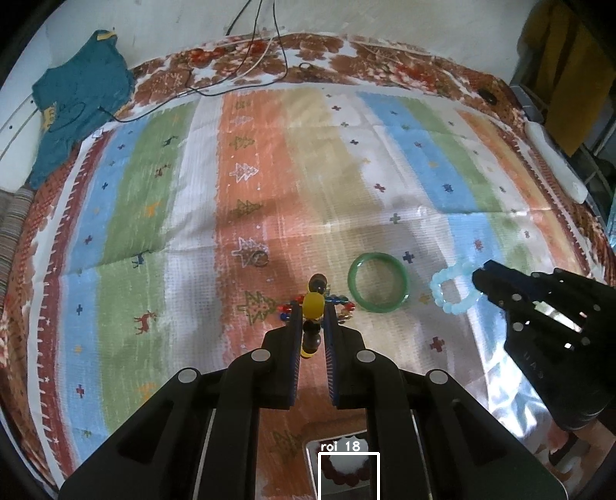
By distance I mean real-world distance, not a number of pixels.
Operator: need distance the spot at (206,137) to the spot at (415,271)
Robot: about 39.3 cm
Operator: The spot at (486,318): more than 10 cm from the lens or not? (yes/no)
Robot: yes
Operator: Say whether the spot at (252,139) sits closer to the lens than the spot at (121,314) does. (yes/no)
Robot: no
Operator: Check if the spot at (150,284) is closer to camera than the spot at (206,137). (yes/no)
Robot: yes
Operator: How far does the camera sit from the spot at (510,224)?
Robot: about 34.1 cm
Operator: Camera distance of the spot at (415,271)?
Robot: about 27.4 cm
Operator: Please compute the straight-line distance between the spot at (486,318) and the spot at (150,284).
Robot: about 43.4 cm
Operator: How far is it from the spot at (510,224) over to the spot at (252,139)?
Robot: about 50.7 cm
